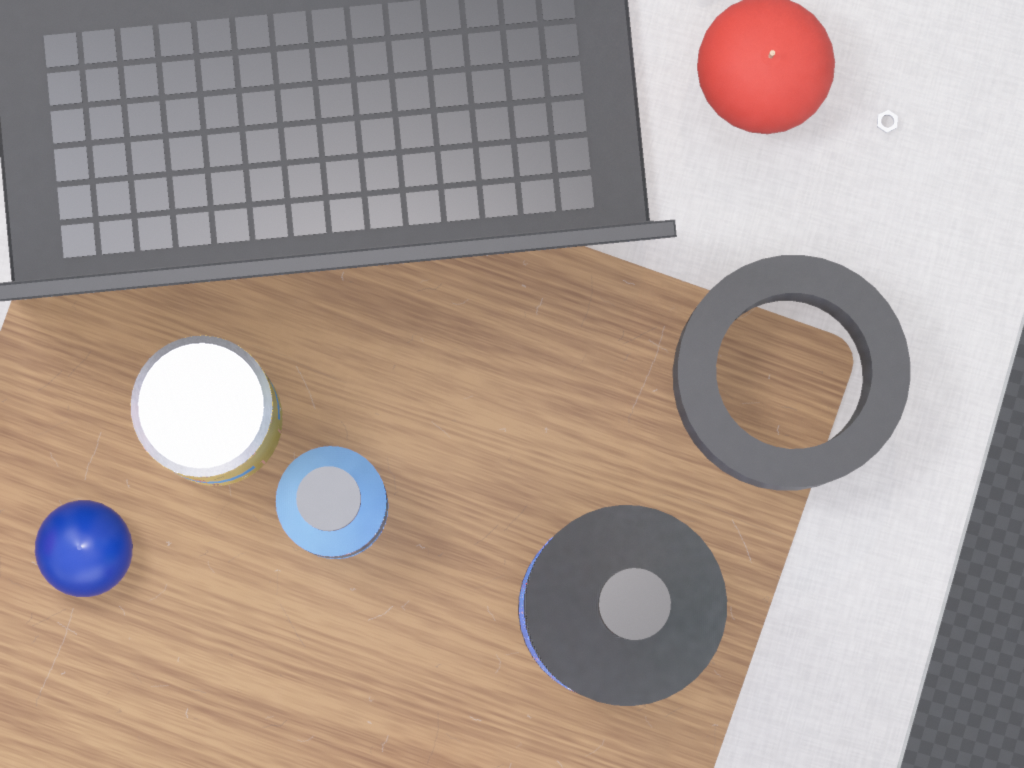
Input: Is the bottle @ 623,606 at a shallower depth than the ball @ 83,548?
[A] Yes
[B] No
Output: A
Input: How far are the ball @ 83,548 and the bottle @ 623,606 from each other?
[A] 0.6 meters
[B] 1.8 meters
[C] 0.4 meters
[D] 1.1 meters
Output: C
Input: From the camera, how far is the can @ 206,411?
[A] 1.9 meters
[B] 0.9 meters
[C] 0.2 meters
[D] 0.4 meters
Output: A
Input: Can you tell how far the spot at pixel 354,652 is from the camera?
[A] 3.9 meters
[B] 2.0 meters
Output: B
